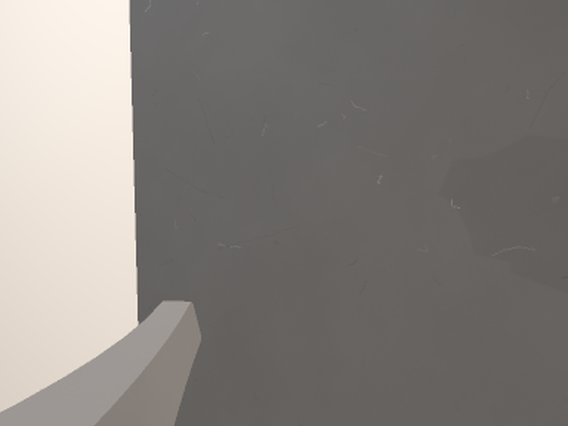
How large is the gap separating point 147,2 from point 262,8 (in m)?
0.079

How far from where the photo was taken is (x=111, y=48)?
1236mm

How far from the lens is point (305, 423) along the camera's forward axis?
0.666 feet

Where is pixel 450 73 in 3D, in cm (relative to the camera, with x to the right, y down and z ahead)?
(7.1, -5.9, 18.1)

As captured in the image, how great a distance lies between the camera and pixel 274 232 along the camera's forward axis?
21.8cm

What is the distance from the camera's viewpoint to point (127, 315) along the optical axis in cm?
113.4

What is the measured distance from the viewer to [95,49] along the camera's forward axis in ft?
4.152

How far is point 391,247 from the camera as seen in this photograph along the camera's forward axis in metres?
0.189

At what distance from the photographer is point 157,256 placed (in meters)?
0.253

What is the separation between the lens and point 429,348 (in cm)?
17.8

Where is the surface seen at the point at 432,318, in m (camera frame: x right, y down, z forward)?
(0.061, 0.043, 0.178)

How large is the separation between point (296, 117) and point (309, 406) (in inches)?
5.20

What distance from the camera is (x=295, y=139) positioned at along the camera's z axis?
21.7cm

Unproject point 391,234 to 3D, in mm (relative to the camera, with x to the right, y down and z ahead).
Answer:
(47, 9, 189)
